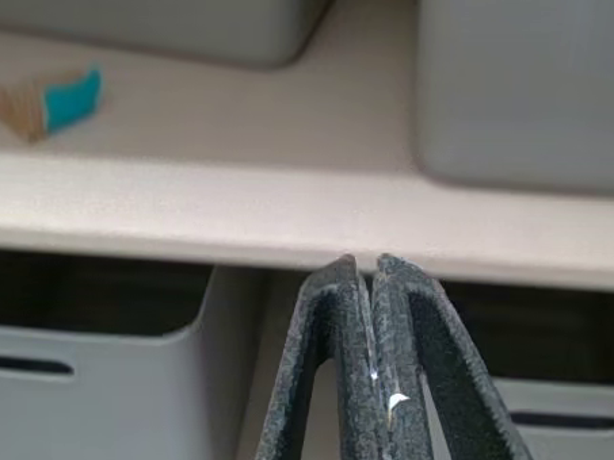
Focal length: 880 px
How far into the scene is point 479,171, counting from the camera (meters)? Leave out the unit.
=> 0.498
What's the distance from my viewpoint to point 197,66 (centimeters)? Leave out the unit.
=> 60.5
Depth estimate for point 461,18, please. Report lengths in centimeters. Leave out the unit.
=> 43.2
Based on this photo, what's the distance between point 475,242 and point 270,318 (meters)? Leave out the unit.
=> 0.420
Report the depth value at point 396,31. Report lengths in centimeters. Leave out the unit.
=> 64.3
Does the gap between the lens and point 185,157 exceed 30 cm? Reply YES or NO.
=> YES
